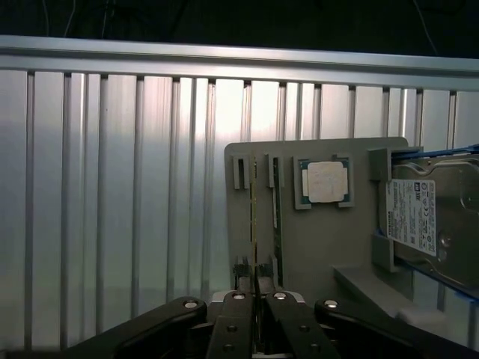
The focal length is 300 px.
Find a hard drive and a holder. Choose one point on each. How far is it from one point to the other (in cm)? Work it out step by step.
Hard drive: pixel (429, 224), depth ≈ 23.5 cm
Holder: pixel (315, 246), depth ≈ 32.5 cm
Gap across the image ≈ 7.9 cm
Depth gap = 32.5 - 23.5 = 9.0 cm
Distance = √(gap across the image² + depth gap²) = √(7.9² + 9.0²) = 12.0 cm
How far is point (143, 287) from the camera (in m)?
0.331
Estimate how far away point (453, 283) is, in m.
0.218
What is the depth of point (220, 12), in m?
1.125
